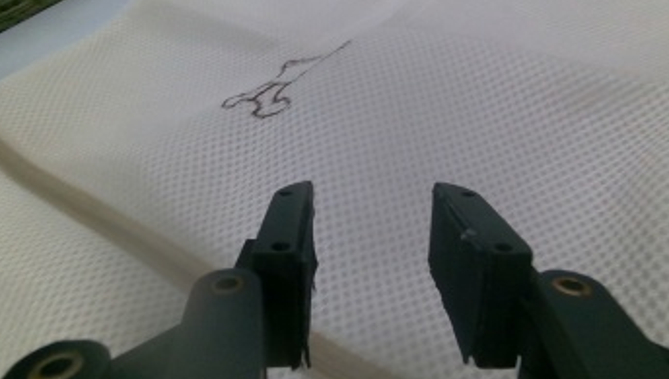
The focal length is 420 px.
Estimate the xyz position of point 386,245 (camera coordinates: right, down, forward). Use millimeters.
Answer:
(21, 23, 170)

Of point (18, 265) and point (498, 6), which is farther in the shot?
point (498, 6)

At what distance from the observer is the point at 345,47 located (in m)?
0.255

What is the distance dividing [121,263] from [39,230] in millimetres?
53

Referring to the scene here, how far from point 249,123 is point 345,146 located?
5.4cm

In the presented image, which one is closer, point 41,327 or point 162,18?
point 41,327

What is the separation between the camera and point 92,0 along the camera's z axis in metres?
0.368

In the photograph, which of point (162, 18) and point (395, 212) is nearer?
point (395, 212)

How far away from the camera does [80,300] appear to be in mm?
167

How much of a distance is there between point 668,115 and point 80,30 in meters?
0.391

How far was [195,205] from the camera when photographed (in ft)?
0.624

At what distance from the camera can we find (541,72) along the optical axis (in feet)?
0.696

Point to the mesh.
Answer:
(508, 103)

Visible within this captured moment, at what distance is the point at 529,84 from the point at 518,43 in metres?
0.057

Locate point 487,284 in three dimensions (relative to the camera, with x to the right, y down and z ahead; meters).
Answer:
(0.026, 0.016, 0.073)

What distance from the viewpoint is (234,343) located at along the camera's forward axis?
0.057 m

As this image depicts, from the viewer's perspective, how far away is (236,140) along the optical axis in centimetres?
21.3

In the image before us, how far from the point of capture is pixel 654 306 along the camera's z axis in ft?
0.442
